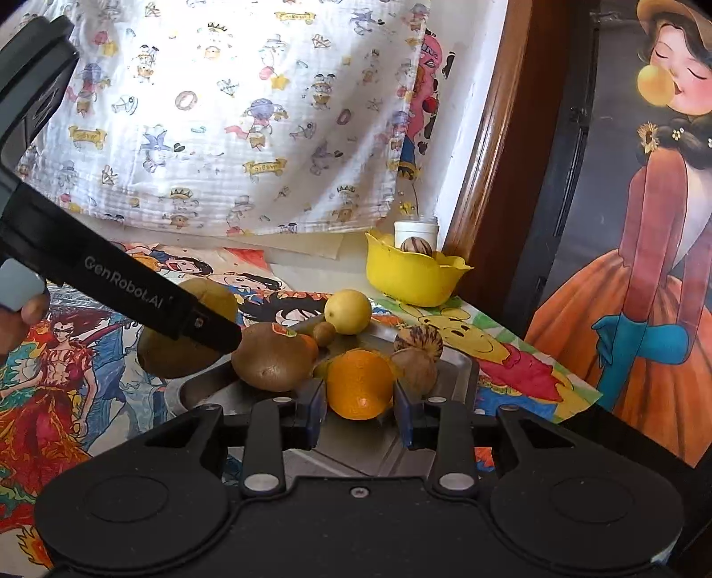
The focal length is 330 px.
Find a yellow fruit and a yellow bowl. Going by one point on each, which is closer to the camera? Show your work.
Yellow fruit: pixel (347, 310), depth ~ 38.9 cm
Yellow bowl: pixel (418, 279), depth ~ 56.2 cm
Depths: 38.9 < 56.2
Closer to the camera: yellow fruit
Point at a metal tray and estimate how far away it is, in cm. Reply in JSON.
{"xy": [352, 448], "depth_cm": 21.9}
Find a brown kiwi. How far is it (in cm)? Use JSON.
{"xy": [270, 360], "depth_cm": 23.7}
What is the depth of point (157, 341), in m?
0.159
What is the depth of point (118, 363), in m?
0.212
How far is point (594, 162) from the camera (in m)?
0.618
